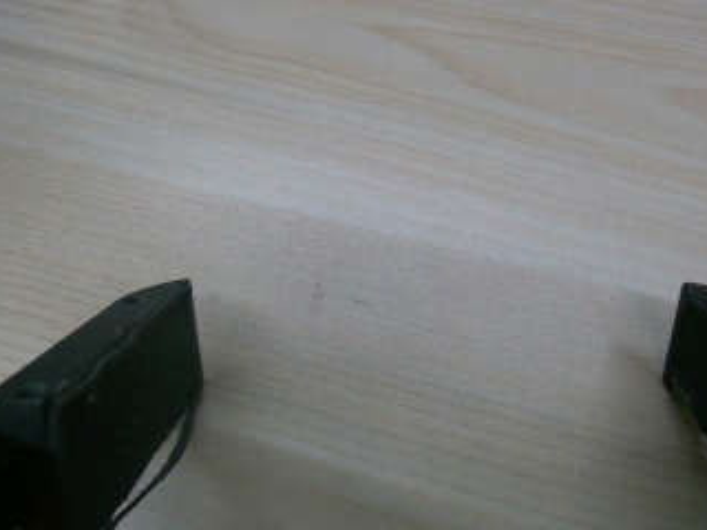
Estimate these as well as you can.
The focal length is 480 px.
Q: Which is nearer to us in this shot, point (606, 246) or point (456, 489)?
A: Point (456, 489)
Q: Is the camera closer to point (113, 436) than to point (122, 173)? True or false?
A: True
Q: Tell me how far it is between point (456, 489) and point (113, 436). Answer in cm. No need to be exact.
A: 6 cm
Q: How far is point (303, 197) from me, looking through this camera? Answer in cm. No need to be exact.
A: 12 cm
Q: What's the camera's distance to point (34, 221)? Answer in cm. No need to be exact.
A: 12 cm
